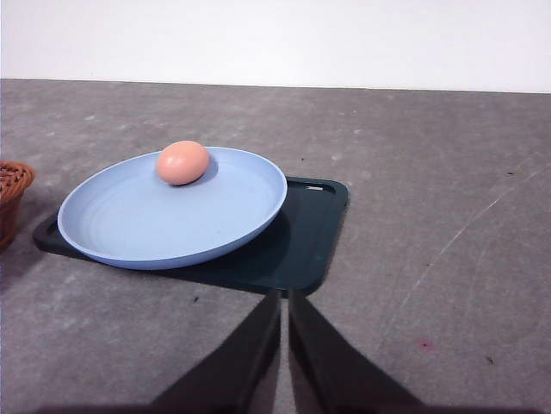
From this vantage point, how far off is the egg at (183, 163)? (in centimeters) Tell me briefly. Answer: From where the picture was taken, the egg at (183, 163) is about 39.2 cm away.
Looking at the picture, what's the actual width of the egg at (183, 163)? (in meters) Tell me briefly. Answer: The breadth of the egg at (183, 163) is about 0.054 m.
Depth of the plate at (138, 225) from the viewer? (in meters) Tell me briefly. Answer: From where the picture was taken, the plate at (138, 225) is about 0.352 m away.
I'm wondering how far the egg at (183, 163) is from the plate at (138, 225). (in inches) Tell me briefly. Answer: As the crow flies, the plate at (138, 225) to the egg at (183, 163) is 3.1 in.
